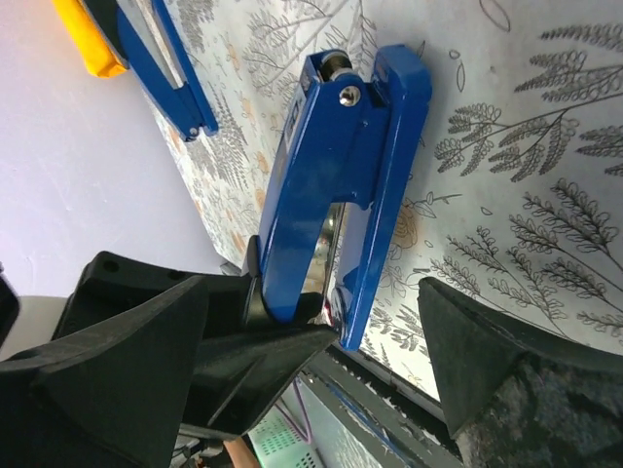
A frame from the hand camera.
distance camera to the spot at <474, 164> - 12.2 centimetres
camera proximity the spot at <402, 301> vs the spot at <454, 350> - the spot at <454, 350>
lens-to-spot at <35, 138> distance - 67.7 centimetres
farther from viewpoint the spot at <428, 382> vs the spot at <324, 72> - the spot at <428, 382>
